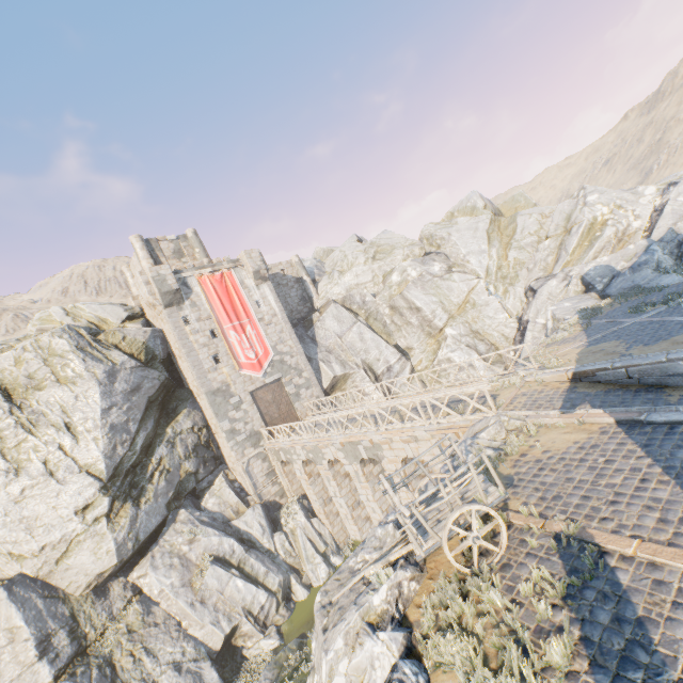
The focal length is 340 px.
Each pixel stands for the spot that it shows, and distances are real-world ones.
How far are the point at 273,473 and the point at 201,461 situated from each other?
5155 millimetres

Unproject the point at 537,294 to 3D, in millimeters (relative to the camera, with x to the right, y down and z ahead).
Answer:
(15062, -3653, 26266)

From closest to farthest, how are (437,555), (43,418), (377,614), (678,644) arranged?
(678,644)
(377,614)
(437,555)
(43,418)

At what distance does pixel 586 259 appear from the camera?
79.6 feet

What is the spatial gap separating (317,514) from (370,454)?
9486 millimetres

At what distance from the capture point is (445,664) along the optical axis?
188 inches

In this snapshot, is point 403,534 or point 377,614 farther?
point 403,534

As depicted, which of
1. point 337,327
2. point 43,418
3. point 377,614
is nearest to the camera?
point 377,614

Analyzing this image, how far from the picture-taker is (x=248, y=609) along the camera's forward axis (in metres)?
18.9

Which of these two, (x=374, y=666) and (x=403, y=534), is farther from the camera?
(x=403, y=534)

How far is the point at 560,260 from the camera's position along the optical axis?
2603cm

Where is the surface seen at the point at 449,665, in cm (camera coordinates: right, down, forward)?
(151, 450, 475)

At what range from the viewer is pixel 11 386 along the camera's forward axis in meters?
19.8

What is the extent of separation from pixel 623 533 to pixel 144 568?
22215 mm

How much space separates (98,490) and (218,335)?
38.5ft

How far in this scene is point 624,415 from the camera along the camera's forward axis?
27.6 feet

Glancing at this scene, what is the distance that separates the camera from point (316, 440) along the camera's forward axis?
19828mm

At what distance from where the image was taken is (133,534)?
1869cm

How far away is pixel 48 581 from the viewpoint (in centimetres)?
1741

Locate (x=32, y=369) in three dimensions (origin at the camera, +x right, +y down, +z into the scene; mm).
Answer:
(-18164, 1663, 20078)

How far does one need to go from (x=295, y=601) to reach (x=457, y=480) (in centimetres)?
1877

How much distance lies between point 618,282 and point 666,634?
22.5m
